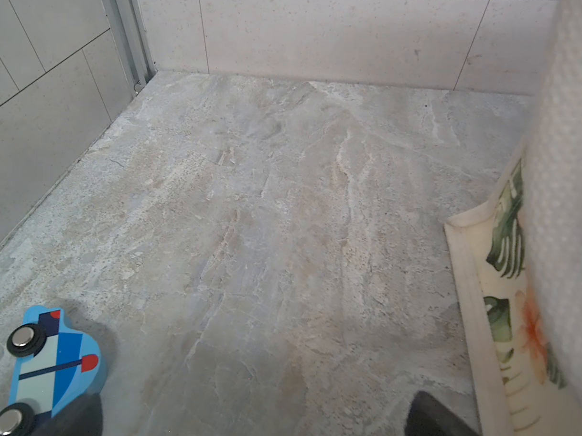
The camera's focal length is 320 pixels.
<question>What forward advance puts the fingertips level with the blue toy car at <52, 367>? In cm, please.</question>
<answer>about 4.9 cm</answer>
<question>Measure the sideways offset of the blue toy car at <52, 367> from the jaws. In cm, please.</question>
<answer>left: 10.0 cm</answer>
